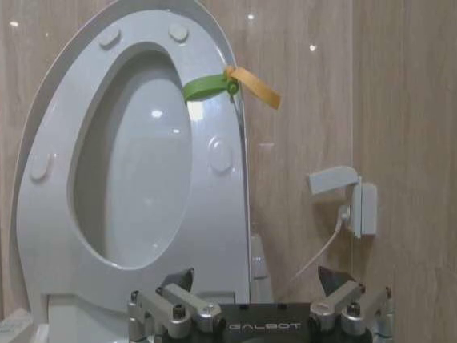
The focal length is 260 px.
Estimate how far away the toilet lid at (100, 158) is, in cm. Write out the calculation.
Real span ≈ 38.0 cm
Opposite edges: (19, 163), (244, 151)
Span in pixels = √((244 - 19)² + (163 - 151)²) = 225 px
Distance = focal length · real span / span in pixels = 260 · 38.0 / 225 = 43.9 cm
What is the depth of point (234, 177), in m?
0.395
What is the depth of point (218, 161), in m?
0.401
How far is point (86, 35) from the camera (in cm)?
50.8
